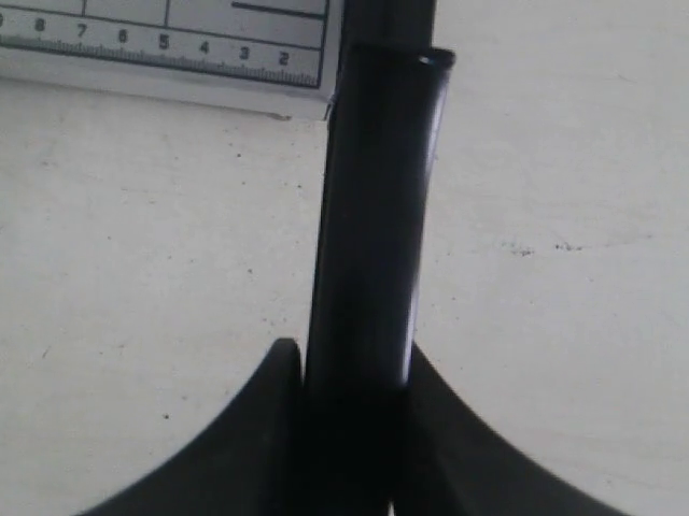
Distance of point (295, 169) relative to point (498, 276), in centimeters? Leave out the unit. 7.8
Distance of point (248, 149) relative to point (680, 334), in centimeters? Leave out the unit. 16.1
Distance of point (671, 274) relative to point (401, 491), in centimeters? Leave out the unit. 16.1
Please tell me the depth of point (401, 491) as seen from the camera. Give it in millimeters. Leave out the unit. 64
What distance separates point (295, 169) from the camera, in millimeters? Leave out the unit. 175
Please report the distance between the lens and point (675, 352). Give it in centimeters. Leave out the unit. 18.5
